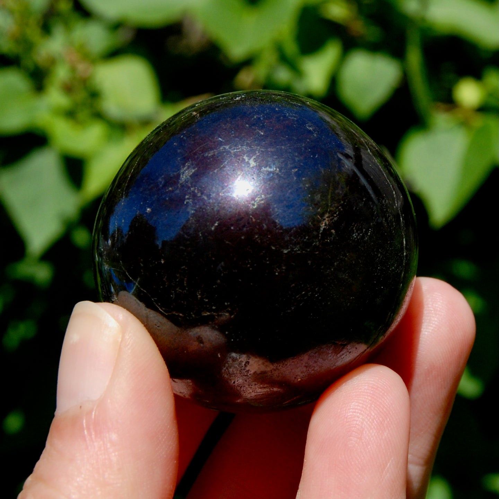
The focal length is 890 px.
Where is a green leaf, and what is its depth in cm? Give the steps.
Location: (434, 167)
Opposite edges: (433, 128), (436, 227)
Apparent span = sqrt((436 - 433)^2 + (227 - 128)^2) = 99 px
True span ≈ 3.5 cm
Depth = focal length * true span / apparent span = 890 * 3.5 / 99 = 31.5 cm
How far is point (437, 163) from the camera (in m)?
0.314
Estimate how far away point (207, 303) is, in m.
0.223
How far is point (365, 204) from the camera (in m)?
0.231
